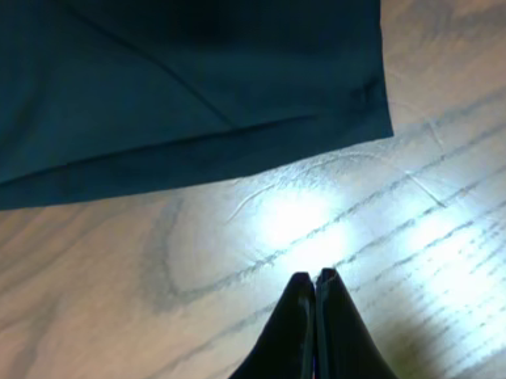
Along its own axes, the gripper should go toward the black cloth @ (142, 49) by 6.7 centimetres to the left and 3.8 centimetres up.
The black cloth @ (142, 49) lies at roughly 16.3 centimetres from the camera.
